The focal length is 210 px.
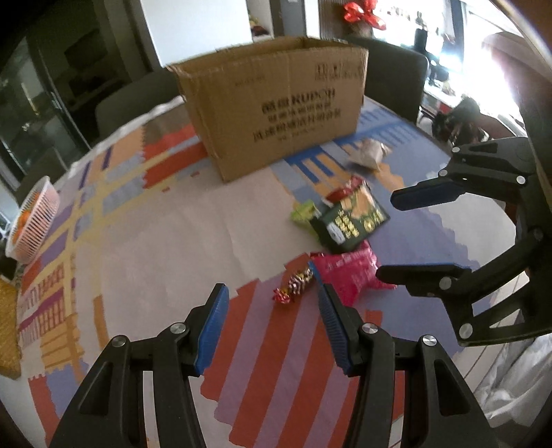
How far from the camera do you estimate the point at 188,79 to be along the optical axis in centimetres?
14.3

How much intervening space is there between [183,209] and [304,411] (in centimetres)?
26.7

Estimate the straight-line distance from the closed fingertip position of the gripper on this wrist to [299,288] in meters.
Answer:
0.06

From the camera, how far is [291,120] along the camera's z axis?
0.23 m

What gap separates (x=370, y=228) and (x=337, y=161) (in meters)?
0.12

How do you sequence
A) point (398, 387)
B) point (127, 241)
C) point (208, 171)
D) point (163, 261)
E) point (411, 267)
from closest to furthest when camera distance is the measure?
point (411, 267) < point (398, 387) < point (163, 261) < point (127, 241) < point (208, 171)

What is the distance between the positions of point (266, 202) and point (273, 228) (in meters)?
0.04

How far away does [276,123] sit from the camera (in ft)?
0.75

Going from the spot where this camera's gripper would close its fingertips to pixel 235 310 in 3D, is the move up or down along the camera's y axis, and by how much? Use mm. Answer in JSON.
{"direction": "down", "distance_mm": 37}

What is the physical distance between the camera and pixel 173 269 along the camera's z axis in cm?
21.7

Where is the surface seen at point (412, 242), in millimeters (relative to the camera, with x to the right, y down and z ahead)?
(158, 10, 203)

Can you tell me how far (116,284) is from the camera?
8.37 inches

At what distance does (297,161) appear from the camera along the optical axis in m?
0.28

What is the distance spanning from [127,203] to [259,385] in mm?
318

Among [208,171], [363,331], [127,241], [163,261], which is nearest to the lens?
[363,331]

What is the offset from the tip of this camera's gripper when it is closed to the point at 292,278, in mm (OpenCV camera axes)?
(17, 4, 53)

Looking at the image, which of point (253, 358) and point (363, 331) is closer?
point (363, 331)

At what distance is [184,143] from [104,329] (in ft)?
1.11

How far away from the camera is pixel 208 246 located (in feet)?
0.74

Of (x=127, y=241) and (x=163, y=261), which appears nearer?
(x=163, y=261)

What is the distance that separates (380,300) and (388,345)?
132 millimetres

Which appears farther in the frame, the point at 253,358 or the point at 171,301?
the point at 171,301

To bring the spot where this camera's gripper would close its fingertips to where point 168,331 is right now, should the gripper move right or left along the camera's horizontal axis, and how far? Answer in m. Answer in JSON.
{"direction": "left", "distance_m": 0.043}

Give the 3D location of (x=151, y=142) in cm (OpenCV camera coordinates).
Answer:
(-26.6, -20.1, 37.7)

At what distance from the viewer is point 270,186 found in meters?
0.26

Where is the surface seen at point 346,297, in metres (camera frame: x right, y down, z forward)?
(0.060, 0.052, 0.163)

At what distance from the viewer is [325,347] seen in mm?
163
